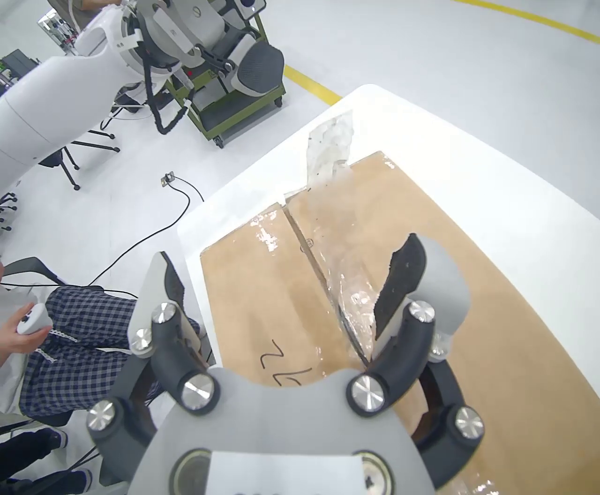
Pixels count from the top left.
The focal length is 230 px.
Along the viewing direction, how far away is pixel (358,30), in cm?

~183.1 centimetres

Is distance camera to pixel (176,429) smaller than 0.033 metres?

no

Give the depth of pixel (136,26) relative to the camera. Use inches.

~7.8 inches

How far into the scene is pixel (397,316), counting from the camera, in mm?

~76 millimetres

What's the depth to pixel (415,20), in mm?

~1629 millimetres

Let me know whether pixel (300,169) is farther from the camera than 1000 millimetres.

no

